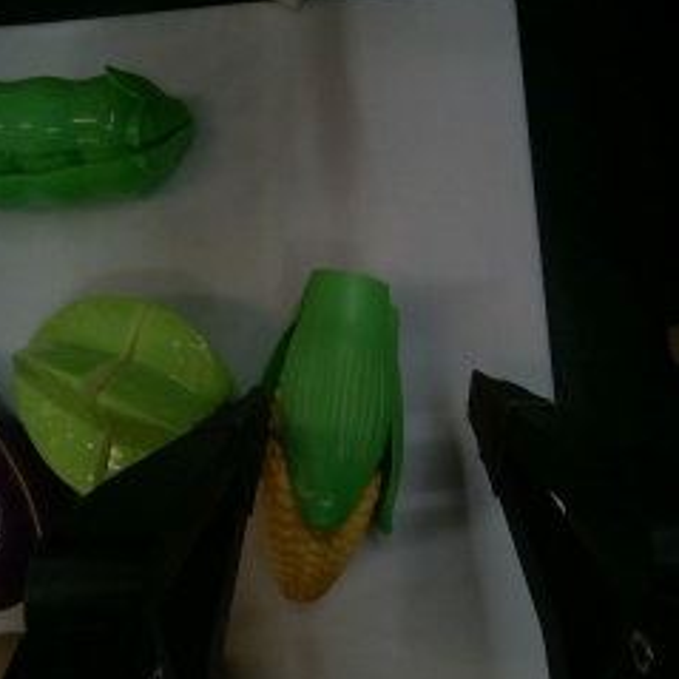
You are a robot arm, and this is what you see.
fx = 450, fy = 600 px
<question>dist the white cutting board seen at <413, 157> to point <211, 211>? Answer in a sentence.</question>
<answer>I'd say 2.9 inches.</answer>
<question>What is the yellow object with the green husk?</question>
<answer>It is a toy ear of corn.</answer>
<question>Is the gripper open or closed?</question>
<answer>Open</answer>
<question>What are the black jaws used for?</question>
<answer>Gripping and picking up objects</answer>
